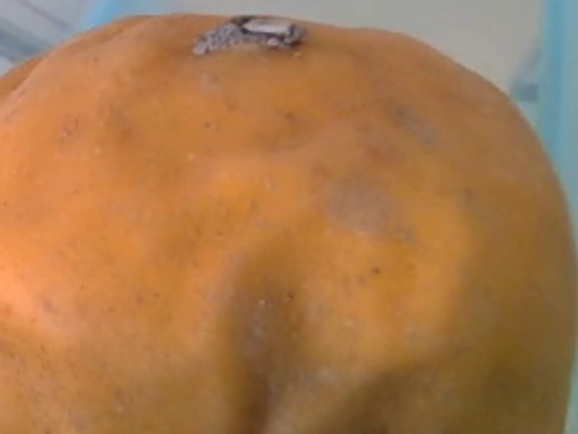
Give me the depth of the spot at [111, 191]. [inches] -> I'd say 2.8in.
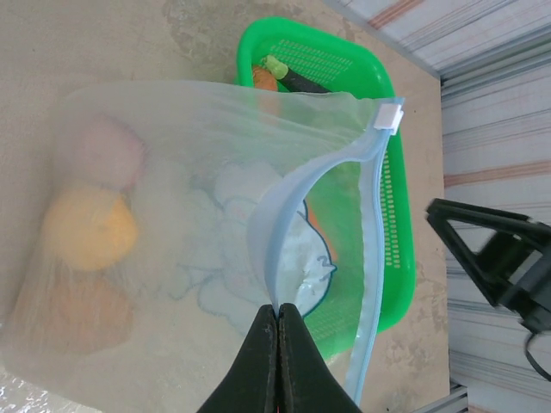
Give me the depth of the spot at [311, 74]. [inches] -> I'd say 18.4in.
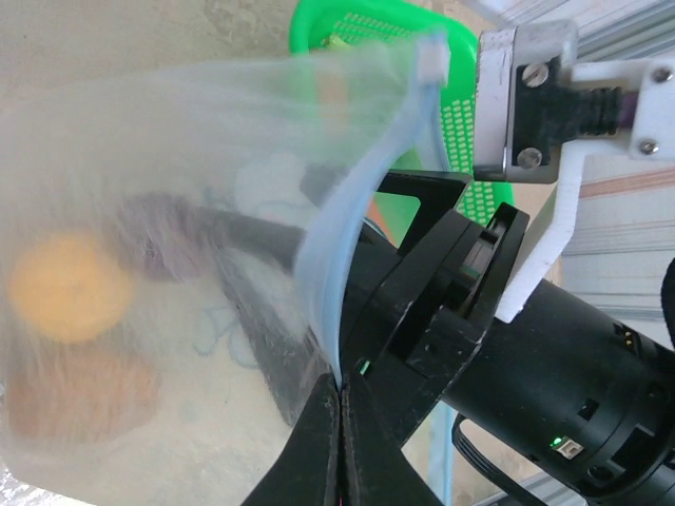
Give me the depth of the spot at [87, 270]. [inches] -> I'd say 11.7in.
